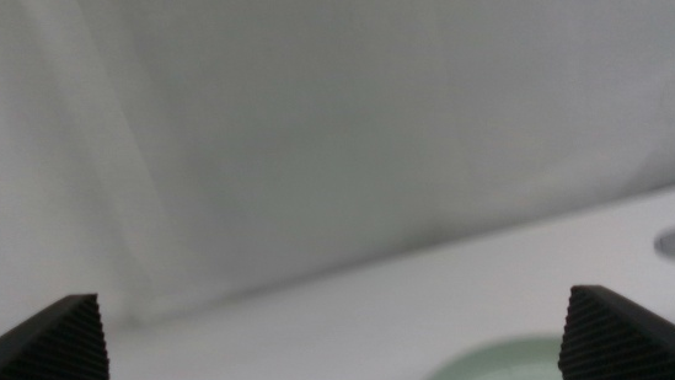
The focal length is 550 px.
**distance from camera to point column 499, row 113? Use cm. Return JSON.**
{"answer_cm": 60.0}

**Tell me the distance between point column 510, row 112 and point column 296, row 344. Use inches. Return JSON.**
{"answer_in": 12.9}

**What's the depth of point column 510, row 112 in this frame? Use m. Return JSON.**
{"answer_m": 0.600}

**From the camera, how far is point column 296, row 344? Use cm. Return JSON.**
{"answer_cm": 53.4}

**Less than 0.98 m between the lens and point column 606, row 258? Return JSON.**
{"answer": true}

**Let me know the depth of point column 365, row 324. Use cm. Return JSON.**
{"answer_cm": 53.1}

